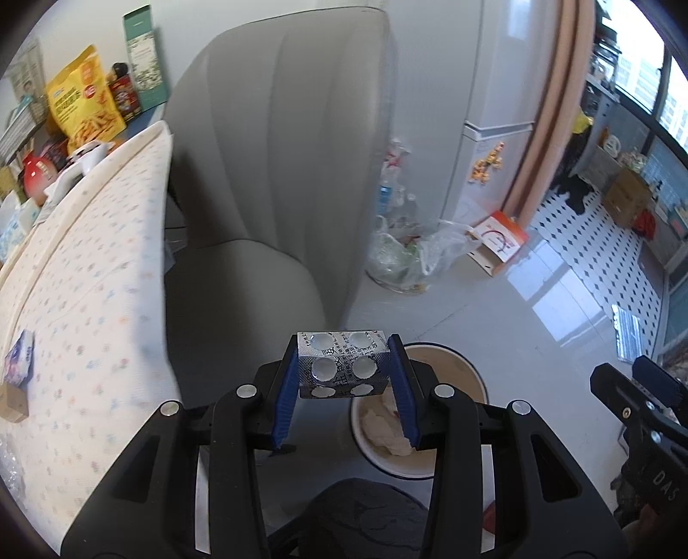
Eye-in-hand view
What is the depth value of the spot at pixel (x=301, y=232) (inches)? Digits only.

18.0

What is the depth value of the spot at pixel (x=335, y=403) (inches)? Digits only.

29.0

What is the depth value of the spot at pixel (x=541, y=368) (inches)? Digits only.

29.8

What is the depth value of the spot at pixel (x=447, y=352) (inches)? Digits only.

16.7

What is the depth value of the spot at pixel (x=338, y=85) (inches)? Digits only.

9.5

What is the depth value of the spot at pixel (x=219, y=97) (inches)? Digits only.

13.9

